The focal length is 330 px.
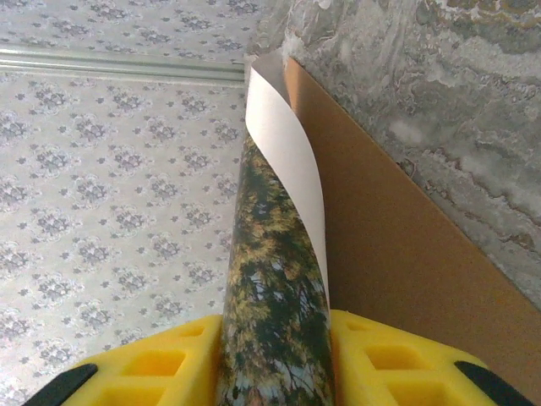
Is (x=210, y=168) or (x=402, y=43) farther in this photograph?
(x=210, y=168)

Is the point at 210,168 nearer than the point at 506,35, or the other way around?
the point at 506,35

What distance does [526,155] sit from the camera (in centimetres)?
14.6

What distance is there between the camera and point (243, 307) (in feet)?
0.256

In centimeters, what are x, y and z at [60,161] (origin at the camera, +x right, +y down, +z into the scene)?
(-38.7, -7.7, 59.9)

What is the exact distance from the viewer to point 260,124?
0.117 m

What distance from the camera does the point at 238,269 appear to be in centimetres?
8.7

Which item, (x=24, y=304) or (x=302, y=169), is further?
(x=24, y=304)

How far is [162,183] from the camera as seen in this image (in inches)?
25.64

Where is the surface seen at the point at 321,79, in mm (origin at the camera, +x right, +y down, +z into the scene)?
(50, -125, 330)

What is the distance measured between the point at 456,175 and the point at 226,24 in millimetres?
489

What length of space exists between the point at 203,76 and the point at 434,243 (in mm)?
603

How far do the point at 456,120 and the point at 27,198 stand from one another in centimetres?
66.9

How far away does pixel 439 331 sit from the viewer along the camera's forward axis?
19.6 cm

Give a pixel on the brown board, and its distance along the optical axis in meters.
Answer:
[397, 245], 0.230 meters

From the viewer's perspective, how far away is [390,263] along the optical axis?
0.782ft

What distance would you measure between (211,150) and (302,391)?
649 mm

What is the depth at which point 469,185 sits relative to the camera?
174 mm
